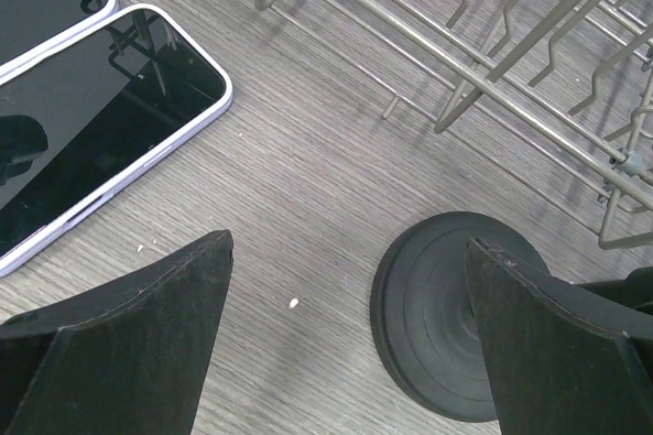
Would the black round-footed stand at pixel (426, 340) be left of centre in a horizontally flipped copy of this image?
Yes
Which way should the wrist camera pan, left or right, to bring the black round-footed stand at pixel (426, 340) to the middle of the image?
Right
